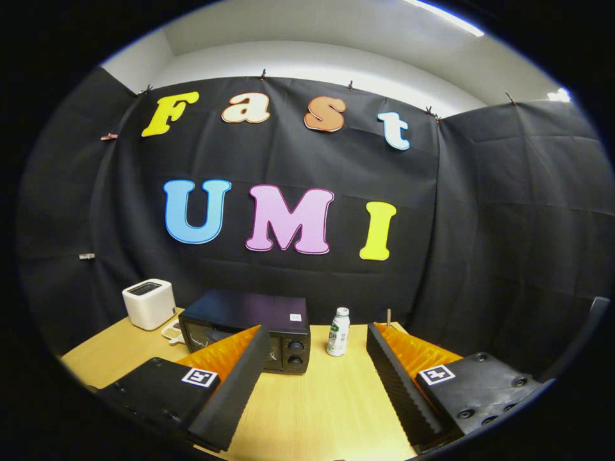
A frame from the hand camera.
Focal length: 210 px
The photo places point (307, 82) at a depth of 917 millimeters.
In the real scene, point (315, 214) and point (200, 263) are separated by 578 millimeters, point to point.
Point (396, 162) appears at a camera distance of 1008 millimeters.
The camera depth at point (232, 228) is 874 millimeters.
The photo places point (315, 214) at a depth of 931 millimeters.
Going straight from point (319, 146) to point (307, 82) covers 519 millimeters.
